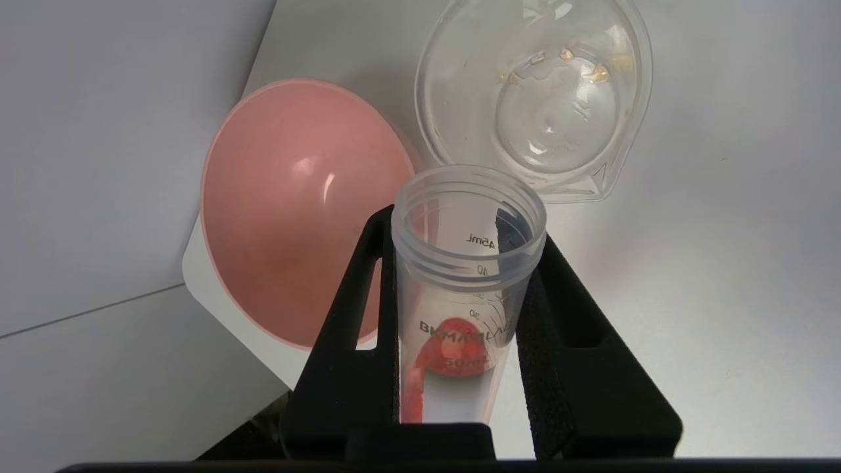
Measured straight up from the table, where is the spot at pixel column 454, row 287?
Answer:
17.8 cm.
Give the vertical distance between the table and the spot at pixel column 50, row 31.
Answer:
13.0 cm.
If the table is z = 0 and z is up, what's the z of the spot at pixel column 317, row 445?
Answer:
21.6 cm.
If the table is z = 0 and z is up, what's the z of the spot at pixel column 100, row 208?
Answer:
8.5 cm.
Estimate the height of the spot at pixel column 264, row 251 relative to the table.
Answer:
4.6 cm.
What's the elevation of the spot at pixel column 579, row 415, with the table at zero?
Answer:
19.9 cm.
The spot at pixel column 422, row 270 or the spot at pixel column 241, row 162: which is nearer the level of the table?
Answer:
The spot at pixel column 241, row 162.
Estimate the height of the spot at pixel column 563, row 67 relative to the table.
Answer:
0.0 cm.
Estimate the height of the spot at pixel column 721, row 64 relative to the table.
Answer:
0.0 cm.
